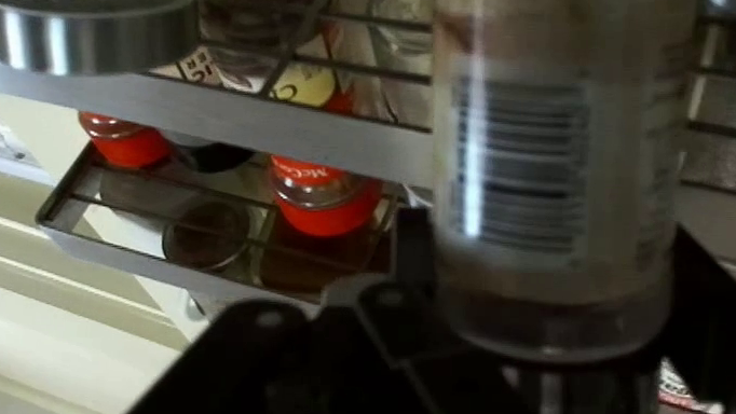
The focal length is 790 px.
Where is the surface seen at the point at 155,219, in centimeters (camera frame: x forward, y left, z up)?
(36.3, 9.6, -0.5)

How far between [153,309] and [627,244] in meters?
0.702

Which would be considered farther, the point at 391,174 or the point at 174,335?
the point at 174,335

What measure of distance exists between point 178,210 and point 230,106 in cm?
16.3

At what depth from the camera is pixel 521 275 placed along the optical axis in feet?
0.414

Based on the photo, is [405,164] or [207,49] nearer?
[405,164]

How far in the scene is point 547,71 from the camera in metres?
0.112

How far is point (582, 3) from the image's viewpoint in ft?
0.352

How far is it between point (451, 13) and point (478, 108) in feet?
0.049

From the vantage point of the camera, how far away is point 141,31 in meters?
0.166

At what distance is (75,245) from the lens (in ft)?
1.188

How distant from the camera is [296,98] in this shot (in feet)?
0.727

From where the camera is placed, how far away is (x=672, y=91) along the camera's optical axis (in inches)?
4.65

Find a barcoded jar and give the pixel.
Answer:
[571,84]

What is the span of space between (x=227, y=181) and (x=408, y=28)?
168 mm

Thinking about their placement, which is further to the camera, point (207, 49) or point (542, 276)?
point (207, 49)

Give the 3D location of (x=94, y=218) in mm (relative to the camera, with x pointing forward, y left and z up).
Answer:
(379, 129, -5)

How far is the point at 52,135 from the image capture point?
0.444 meters
